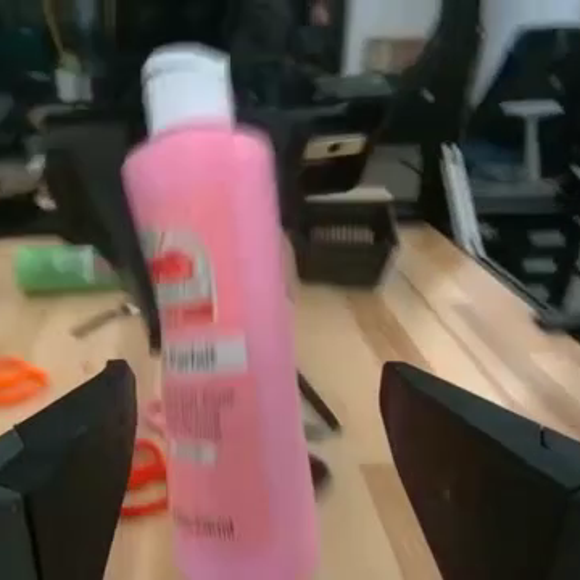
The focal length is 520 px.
- lateral correction for the white cap: Left
- estimated depth of the white cap: 15.6 cm
- Image up/down needed from the gripper axis for the white cap: Up
